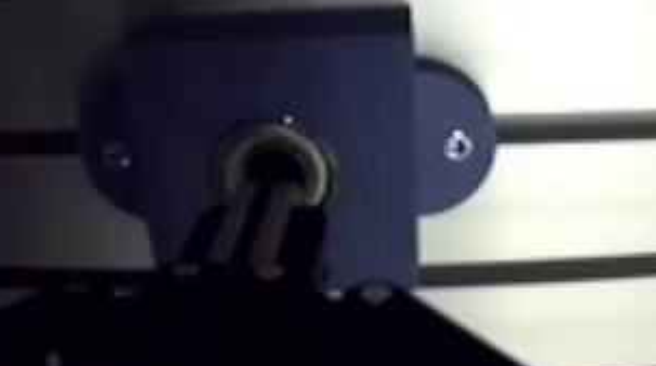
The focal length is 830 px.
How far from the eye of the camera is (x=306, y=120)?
8.18 inches

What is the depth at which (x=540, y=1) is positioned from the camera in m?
0.214

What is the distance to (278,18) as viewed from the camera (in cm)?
21.0

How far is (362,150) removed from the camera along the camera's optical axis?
21.0 cm

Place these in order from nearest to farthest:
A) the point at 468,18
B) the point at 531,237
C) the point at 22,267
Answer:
1. the point at 468,18
2. the point at 531,237
3. the point at 22,267

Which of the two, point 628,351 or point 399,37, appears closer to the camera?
point 399,37

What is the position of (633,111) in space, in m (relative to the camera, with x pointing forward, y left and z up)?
(0.227, -0.087, 0.020)

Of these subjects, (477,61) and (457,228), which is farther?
(457,228)

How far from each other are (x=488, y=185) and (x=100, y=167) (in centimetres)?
11.3

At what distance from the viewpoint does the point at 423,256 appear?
10.04 inches

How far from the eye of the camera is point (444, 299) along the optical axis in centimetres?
26.2

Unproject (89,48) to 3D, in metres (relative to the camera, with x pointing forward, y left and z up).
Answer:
(0.229, 0.069, 0.037)

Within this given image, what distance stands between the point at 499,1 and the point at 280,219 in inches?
3.67

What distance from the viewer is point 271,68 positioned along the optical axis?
202 millimetres

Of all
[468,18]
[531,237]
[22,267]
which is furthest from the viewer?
[22,267]

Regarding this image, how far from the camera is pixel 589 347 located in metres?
0.268

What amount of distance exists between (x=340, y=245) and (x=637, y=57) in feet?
0.321

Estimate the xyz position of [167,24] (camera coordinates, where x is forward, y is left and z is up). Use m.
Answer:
(0.212, 0.042, 0.041)

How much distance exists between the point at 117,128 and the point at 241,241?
0.296 feet

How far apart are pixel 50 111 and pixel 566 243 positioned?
162 mm

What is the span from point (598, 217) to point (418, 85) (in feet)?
0.241

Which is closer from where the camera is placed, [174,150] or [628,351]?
[174,150]

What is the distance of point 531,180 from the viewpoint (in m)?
0.240
